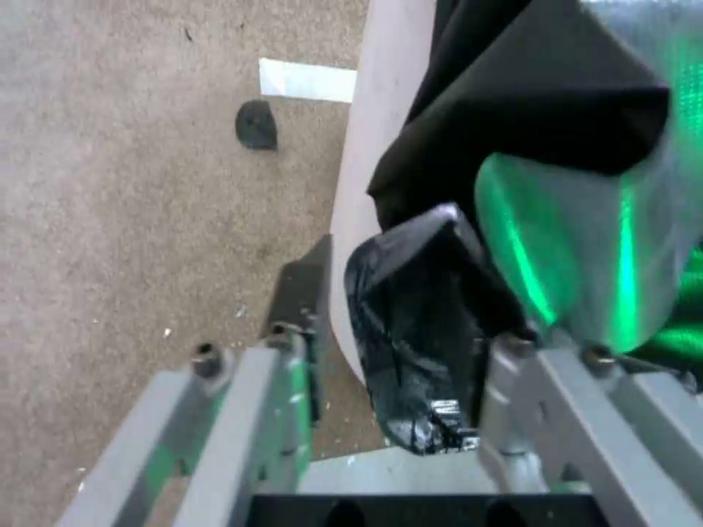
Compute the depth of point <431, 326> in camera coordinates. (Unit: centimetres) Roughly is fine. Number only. 12
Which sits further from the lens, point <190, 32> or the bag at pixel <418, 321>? point <190, 32>
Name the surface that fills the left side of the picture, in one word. Carpet
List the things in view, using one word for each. Gripper, carpet, packages, tape, scrap
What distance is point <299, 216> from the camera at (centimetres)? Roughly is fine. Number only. 39
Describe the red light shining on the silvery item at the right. The light on the silvery item is green, not red.
